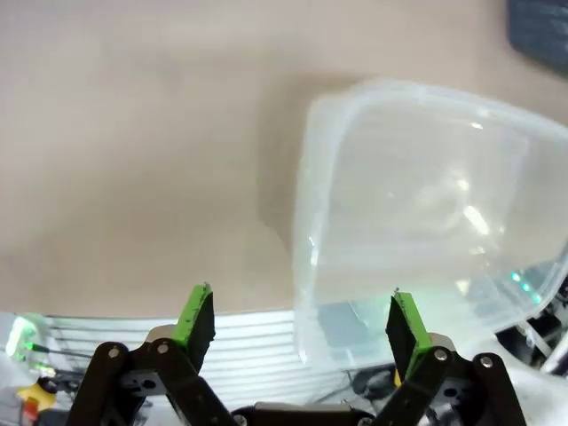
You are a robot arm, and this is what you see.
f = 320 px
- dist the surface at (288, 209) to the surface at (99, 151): 16.4 cm
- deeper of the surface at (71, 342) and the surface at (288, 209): The surface at (71, 342)
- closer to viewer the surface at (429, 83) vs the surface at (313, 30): The surface at (313, 30)
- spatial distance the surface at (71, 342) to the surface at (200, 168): 47.2 cm
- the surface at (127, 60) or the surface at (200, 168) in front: The surface at (127, 60)
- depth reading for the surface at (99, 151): 21.7 cm
